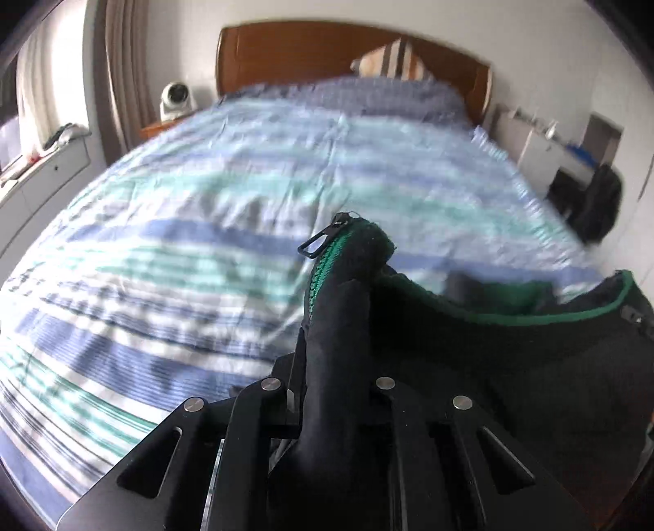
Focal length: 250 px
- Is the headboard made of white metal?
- No, it's brown and looks wooden.
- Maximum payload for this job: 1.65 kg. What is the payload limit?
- 1.65 kg
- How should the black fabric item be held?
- Grip a thick fold of the fabric firmly, keeping the jaws off the zipper pull.
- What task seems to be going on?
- The gripper seems to be handling a dark, zippered fabric item near a bed.
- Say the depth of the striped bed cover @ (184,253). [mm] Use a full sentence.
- Measured from the camera, the striped bed cover @ (184,253) is 291 mm away.
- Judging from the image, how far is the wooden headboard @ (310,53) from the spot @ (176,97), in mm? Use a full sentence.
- The wooden headboard @ (310,53) and the spot @ (176,97) sit about 973 mm from each other.
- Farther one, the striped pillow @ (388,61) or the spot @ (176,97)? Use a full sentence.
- Of the two, the striped pillow @ (388,61) and the spot @ (176,97), the farther is the spot @ (176,97).
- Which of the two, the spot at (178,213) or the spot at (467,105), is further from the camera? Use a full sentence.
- Comparing the spot at (178,213) with the spot at (467,105), the object at greater depth is the spot at (467,105).
